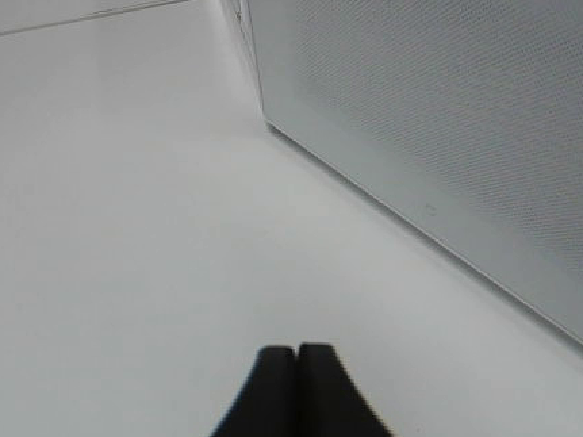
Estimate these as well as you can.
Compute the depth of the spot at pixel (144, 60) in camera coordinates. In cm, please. 64.0
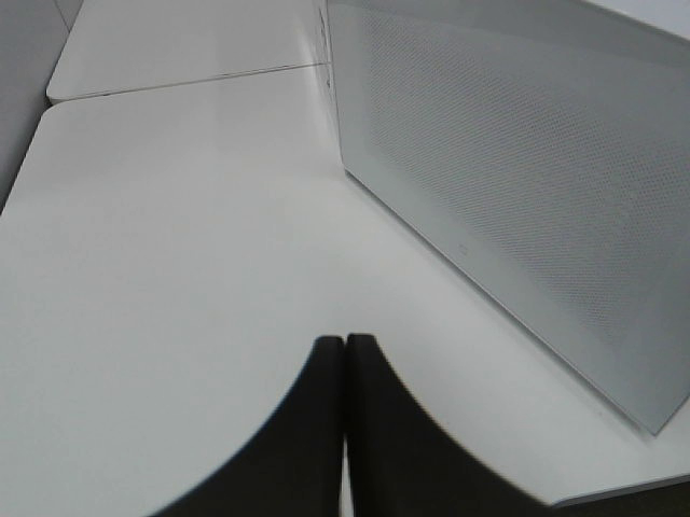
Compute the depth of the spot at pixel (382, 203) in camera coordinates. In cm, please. 53.3
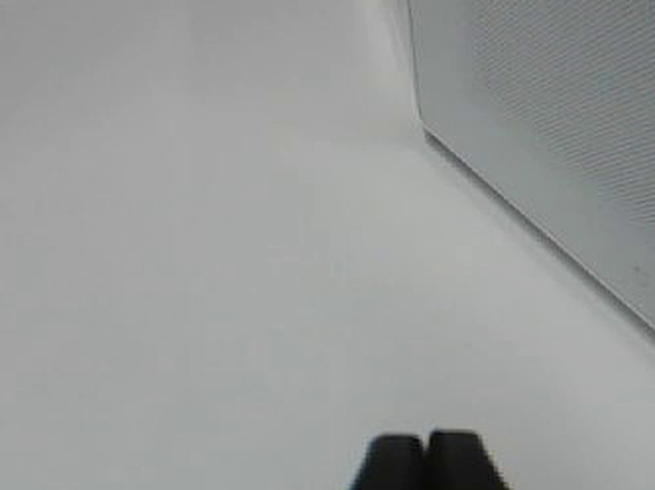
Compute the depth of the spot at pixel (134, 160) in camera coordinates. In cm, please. 59.2
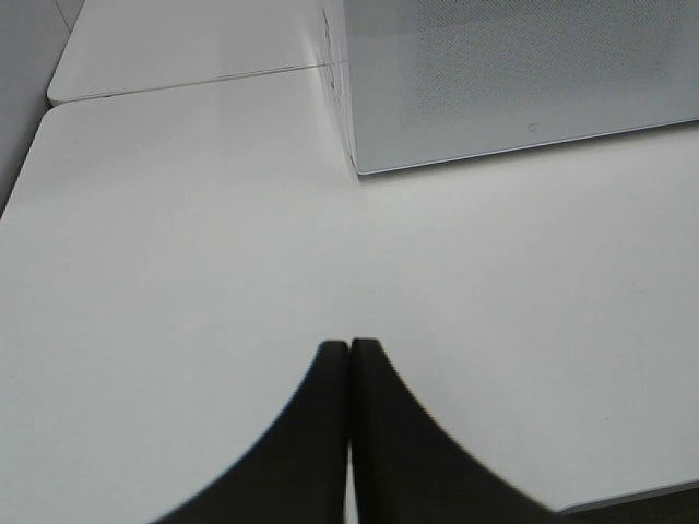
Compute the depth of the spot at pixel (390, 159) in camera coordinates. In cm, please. 53.7
